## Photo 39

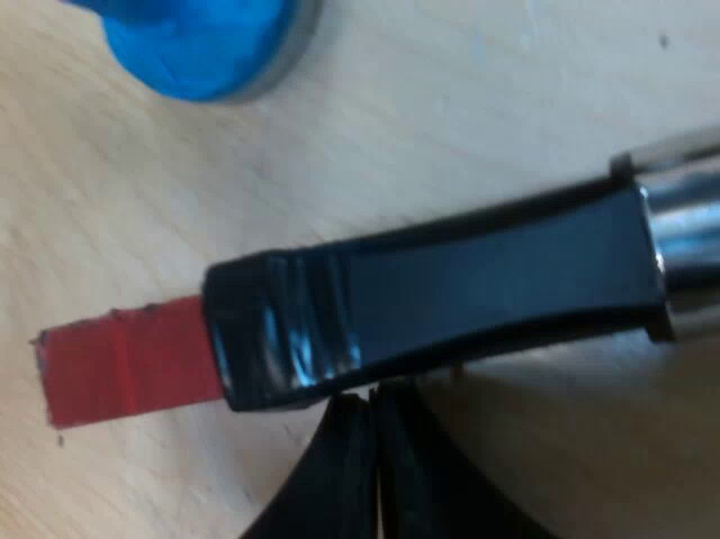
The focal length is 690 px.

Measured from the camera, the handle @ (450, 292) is 9.4 cm away.
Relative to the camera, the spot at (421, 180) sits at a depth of 12.3 cm.
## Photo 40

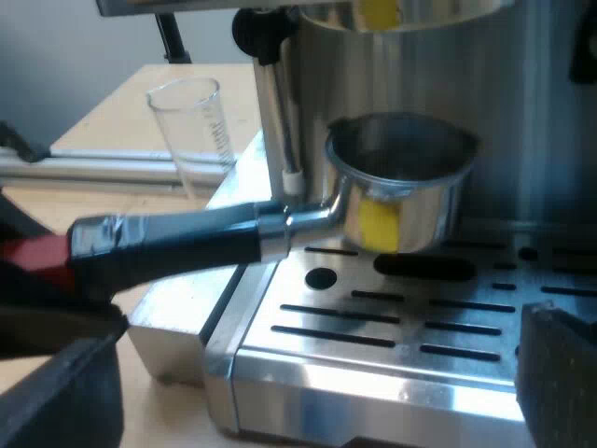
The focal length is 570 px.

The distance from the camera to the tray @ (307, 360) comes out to 28.3 cm.
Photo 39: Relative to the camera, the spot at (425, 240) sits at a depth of 9.6 cm.
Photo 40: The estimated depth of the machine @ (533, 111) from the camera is 28.9 cm.
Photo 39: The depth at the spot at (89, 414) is 13.2 cm.
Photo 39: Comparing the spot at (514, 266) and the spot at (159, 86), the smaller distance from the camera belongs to the spot at (514, 266).
